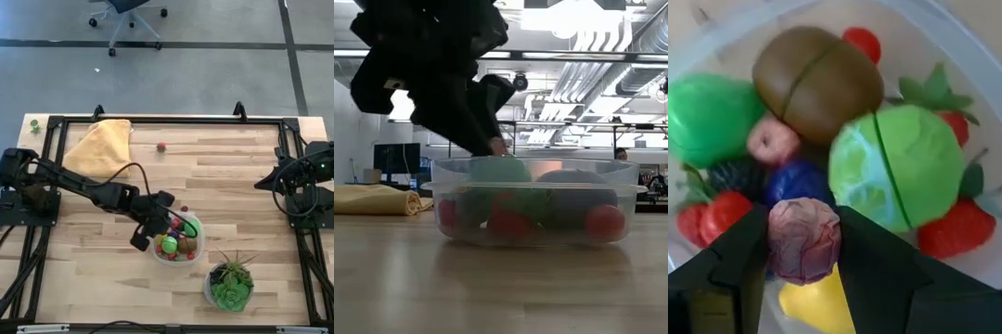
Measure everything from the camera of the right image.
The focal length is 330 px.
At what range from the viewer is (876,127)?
125 mm

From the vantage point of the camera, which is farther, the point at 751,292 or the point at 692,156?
the point at 692,156

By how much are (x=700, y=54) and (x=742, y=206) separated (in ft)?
0.421

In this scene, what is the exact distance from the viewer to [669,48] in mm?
208

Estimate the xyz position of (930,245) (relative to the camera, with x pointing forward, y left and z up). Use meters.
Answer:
(0.143, -0.038, -0.032)

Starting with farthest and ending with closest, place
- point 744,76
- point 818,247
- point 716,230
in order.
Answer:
point 744,76, point 716,230, point 818,247

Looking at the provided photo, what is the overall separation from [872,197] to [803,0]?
0.512 ft

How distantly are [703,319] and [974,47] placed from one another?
0.683 ft

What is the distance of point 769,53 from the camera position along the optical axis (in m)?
0.152

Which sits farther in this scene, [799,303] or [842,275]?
[799,303]

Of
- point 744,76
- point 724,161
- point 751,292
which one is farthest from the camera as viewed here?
point 744,76

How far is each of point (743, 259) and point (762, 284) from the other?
0.081 feet

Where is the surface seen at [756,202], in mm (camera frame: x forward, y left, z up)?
(141, 35, -16)

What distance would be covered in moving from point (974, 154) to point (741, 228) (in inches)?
5.53

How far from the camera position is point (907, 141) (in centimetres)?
12.2

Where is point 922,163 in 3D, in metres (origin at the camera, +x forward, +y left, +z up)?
(0.120, -0.029, 0.001)

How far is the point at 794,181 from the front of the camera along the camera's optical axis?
0.141 meters

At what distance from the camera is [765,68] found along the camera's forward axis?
0.495ft

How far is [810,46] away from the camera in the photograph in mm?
149

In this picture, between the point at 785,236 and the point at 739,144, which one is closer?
the point at 785,236

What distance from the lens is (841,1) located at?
0.214m

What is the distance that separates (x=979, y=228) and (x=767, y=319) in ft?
0.347

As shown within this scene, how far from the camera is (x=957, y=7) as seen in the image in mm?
209
